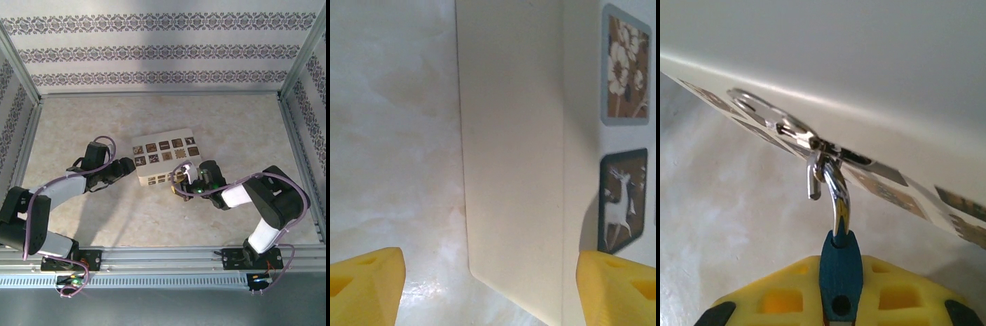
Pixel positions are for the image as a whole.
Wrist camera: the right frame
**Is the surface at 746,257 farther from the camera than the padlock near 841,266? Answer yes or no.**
Yes.

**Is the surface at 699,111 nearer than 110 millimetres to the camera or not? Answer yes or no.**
No.

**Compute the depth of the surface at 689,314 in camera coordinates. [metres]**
I'd say 0.138 metres.

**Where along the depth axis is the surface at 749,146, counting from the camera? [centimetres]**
17.0 centimetres or so.

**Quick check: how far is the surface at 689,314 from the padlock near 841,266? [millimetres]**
About 108 millimetres apart.

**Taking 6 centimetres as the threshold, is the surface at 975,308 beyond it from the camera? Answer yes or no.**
Yes.

